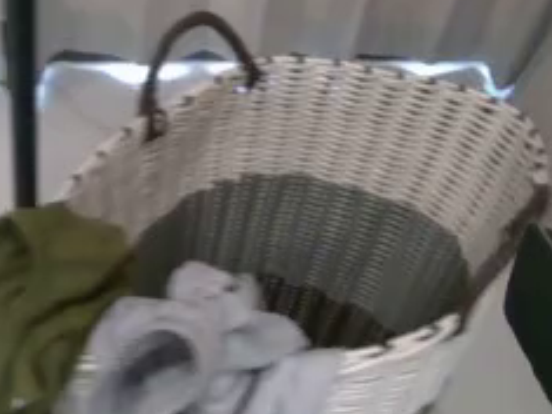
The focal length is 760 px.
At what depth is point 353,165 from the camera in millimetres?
856

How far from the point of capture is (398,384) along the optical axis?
53.5 cm

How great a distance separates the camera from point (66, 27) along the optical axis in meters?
1.415

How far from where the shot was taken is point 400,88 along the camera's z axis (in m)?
0.802

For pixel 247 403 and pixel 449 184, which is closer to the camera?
pixel 247 403

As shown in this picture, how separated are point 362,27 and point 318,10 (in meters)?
0.105

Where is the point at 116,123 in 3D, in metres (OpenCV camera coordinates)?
(-0.296, -0.153, 1.386)

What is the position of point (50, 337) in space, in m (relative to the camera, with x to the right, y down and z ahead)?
(-0.134, 0.077, 0.435)

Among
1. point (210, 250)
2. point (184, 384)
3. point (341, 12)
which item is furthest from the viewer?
point (341, 12)

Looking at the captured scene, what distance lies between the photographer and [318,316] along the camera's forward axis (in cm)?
96.7

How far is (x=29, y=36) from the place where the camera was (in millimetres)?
631

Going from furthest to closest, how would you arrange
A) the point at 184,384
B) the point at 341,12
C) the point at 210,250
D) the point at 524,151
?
the point at 341,12, the point at 210,250, the point at 524,151, the point at 184,384

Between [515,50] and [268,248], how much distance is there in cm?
98.3

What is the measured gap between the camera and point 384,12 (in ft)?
5.158

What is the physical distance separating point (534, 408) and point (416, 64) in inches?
32.07

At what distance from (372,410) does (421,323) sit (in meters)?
0.362

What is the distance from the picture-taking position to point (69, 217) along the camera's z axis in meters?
0.480

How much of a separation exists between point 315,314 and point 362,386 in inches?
17.65

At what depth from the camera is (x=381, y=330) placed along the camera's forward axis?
3.117 ft

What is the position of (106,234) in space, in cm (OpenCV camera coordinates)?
(-11.4, 1.8, 50.1)

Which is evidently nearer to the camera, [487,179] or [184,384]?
[184,384]

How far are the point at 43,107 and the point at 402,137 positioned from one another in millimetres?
791

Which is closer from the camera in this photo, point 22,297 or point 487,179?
point 22,297
